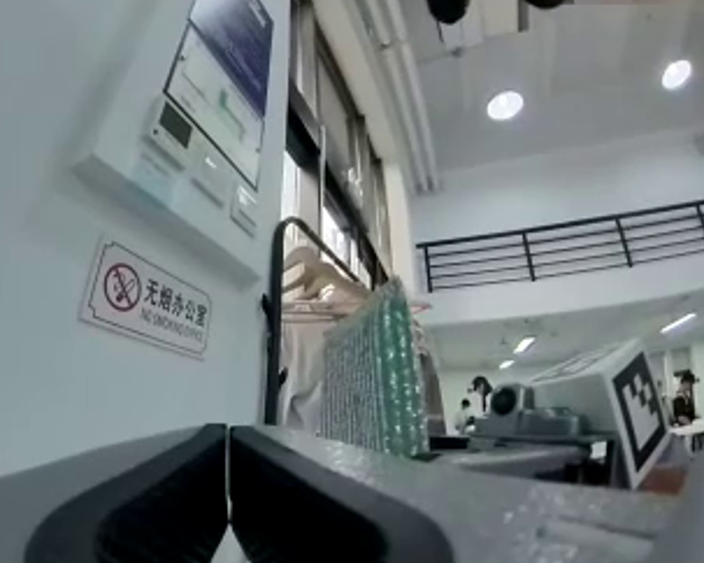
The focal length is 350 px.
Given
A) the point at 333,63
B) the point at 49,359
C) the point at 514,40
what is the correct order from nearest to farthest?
the point at 49,359, the point at 333,63, the point at 514,40

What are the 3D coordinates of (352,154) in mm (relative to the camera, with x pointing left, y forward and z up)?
(-48, 3984, 1442)

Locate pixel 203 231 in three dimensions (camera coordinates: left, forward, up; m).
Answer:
(0.225, 0.504, 0.078)

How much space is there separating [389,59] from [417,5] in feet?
2.503

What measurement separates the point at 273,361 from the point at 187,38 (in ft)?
2.113

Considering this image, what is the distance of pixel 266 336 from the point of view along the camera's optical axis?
69.7 cm

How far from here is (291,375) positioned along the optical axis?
1.075 m

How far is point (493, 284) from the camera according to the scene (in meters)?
5.453

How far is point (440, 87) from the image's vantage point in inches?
186.50

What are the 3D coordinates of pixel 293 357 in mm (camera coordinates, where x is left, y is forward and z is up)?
(172, 1087, -237)

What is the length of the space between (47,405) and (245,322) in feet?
1.328

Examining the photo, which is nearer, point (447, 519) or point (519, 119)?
point (447, 519)

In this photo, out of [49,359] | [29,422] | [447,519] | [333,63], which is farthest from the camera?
[333,63]

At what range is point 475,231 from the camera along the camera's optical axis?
570.8cm

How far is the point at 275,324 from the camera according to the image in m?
0.702

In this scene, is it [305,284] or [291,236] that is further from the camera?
[305,284]

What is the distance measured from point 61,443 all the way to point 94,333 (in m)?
0.135

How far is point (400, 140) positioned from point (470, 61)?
4.675ft

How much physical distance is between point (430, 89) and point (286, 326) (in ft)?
15.843

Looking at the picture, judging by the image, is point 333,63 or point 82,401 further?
point 333,63

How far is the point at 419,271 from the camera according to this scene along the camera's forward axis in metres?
5.532

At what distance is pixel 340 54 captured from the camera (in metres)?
3.412

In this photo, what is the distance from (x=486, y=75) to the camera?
4.589 metres
